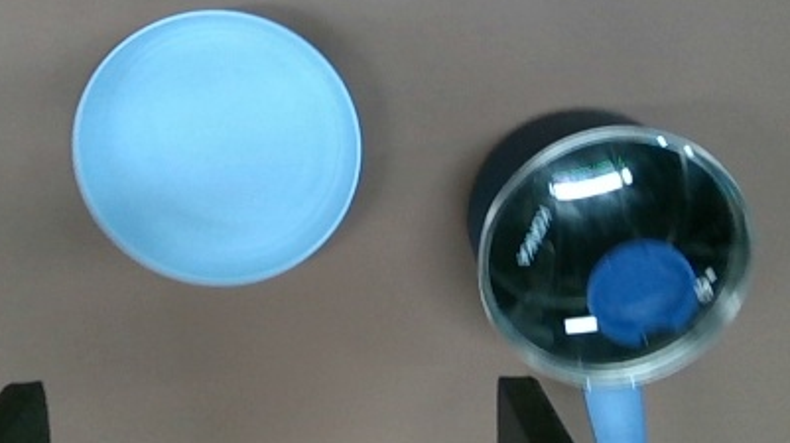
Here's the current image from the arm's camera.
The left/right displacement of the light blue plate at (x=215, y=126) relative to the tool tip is 2.5 inches left.
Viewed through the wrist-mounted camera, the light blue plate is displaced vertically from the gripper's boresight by 0.3 inches up.
